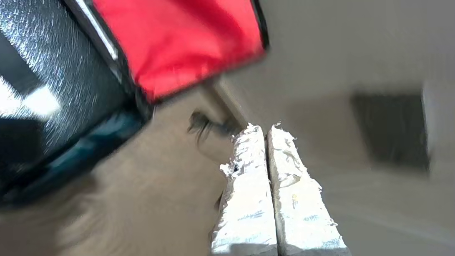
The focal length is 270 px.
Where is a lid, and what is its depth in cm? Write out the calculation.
Position in the image: (177, 41)
Opposite edges: (122, 50), (264, 50)
Size in the image = 264 - 122 = 142 px
Physical size: about 19.0 cm
Distance from the camera = focal length * physical size / size in the image = 270 * 19.0 / 142 = 36.1 cm
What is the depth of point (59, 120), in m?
0.304
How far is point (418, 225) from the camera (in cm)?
59.1
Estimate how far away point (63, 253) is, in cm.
44.9
